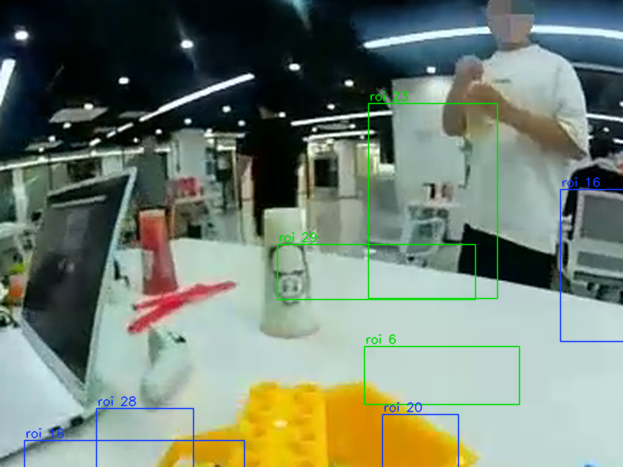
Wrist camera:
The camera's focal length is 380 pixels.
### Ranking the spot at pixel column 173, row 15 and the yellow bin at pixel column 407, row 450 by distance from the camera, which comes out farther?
The more distant is the spot at pixel column 173, row 15.

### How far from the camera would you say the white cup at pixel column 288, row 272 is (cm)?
Close to 51.2 cm.

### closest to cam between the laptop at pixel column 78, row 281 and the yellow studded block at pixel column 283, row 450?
The yellow studded block.

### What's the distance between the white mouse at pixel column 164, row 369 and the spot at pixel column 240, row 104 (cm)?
That's roughly 514.2 cm.

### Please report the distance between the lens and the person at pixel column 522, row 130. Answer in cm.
The camera is 90.0 cm from the person at pixel column 522, row 130.

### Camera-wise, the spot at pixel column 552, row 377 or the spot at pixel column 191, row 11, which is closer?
Pretty sure it's the spot at pixel column 552, row 377.

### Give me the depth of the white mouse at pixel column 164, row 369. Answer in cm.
I'd estimate 36.8 cm.

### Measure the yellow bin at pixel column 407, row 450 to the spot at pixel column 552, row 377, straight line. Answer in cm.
My estimate is 29.5 cm.

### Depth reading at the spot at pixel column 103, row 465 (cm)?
Approximately 23.6 cm.

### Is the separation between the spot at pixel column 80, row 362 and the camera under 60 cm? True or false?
true

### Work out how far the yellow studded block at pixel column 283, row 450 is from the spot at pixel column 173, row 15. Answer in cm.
About 370.2 cm, straight-line.

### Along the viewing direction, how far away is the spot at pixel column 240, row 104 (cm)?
The camera is 503.2 cm from the spot at pixel column 240, row 104.

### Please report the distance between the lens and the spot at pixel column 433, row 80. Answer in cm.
Estimated at 457.4 cm.

